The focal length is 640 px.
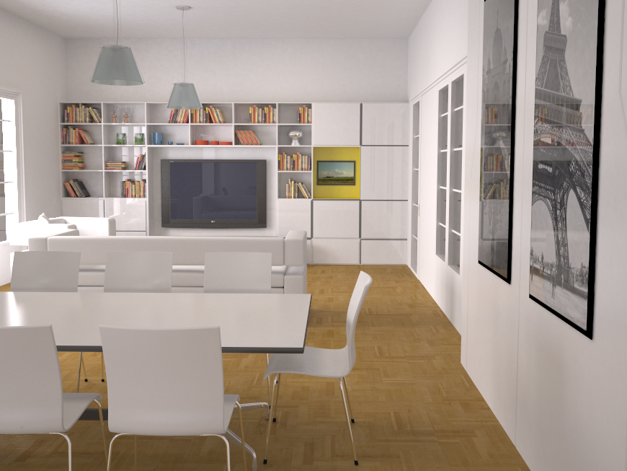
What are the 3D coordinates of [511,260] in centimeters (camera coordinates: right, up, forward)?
(113, -14, 363)

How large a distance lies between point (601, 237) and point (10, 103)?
26.4 feet

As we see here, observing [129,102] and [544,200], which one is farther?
[129,102]

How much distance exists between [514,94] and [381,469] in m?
2.14

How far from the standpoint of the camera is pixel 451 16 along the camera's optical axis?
6.29 m

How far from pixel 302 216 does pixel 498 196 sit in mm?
6110

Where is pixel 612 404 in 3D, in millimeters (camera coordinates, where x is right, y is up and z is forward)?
(1086, -613, 2334)

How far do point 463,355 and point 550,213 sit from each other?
229 centimetres

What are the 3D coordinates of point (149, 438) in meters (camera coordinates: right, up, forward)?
(-0.93, -1.15, 3.68)

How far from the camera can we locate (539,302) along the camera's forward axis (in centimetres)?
311

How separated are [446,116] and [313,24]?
3029 millimetres

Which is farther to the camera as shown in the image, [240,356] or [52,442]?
[240,356]

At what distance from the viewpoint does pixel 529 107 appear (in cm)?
328

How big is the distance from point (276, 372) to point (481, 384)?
1.69 metres

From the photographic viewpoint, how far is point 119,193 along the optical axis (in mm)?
10163

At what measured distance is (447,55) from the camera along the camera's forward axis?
257 inches

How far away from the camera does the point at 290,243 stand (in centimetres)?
602

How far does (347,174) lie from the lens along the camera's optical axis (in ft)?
32.9

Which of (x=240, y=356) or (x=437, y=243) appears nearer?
(x=240, y=356)

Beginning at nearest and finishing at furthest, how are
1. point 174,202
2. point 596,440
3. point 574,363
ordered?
1. point 596,440
2. point 574,363
3. point 174,202

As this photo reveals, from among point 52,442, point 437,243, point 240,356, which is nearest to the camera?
point 52,442

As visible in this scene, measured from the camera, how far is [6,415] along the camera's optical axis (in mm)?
2618

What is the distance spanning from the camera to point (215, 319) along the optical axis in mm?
3447
